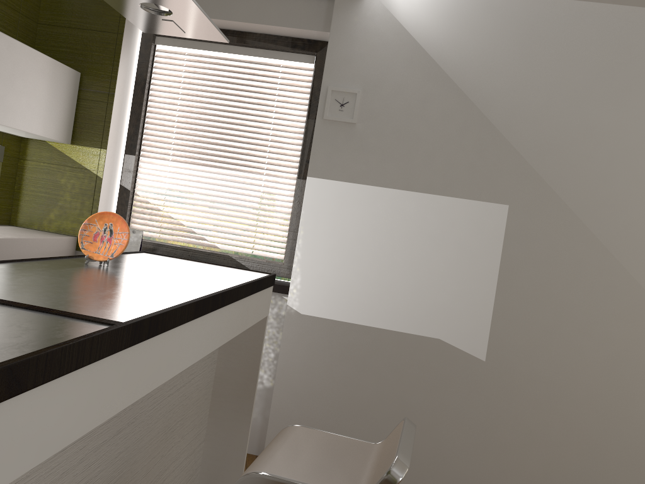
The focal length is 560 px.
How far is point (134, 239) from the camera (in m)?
3.33
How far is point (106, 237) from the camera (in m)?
1.96
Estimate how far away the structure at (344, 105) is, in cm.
305.3
